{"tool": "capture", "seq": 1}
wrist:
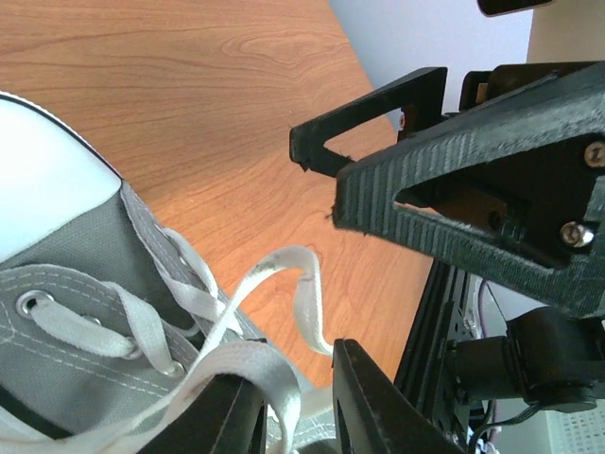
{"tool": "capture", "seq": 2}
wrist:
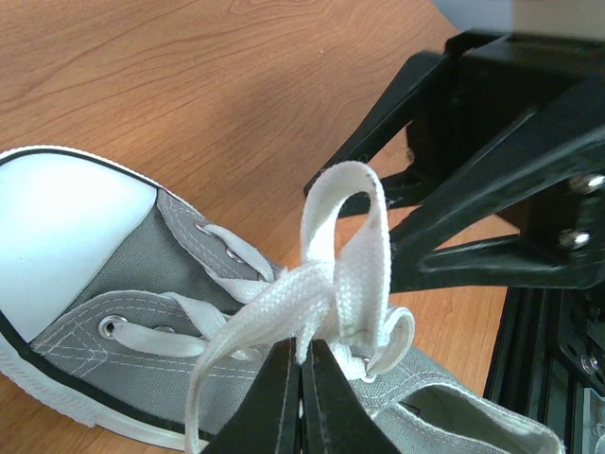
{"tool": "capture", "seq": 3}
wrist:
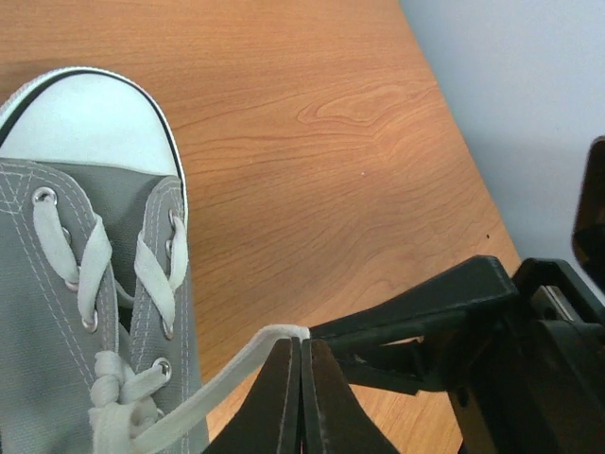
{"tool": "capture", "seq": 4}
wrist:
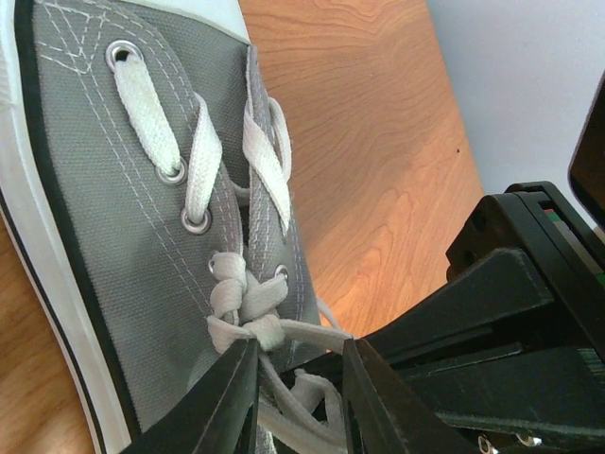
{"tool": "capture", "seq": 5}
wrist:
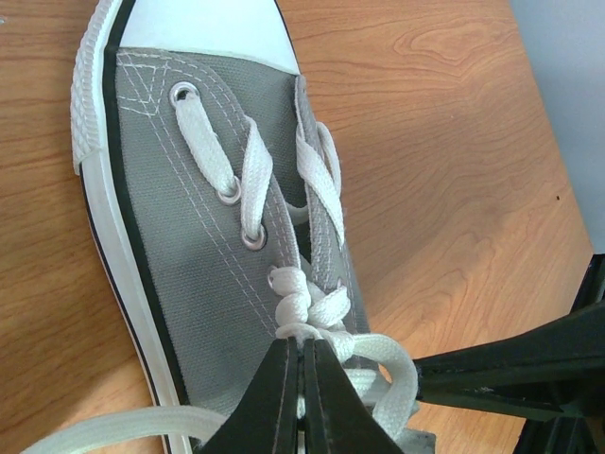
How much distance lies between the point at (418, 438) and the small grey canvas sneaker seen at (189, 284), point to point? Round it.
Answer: 3 inches
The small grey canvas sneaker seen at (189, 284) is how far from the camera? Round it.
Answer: 5 inches
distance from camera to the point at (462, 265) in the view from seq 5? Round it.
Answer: 11 inches
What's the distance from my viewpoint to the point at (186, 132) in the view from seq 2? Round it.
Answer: 9 inches
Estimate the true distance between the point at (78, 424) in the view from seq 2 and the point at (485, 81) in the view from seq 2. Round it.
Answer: 8 inches
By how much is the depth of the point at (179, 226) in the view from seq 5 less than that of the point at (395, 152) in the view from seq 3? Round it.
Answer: 11 inches
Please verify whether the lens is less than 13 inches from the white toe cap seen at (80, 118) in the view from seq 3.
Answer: yes
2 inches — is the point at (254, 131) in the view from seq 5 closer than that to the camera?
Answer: no
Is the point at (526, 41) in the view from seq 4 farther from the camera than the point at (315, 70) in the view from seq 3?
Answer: yes
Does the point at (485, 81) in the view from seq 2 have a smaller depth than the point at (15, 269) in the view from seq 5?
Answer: no
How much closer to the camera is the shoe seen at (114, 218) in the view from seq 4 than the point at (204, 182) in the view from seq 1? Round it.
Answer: 5 inches
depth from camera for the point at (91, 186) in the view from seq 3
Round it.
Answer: 6 inches
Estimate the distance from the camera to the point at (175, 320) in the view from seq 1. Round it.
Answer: 5 inches
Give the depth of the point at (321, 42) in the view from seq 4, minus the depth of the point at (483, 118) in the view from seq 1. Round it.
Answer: 7 inches
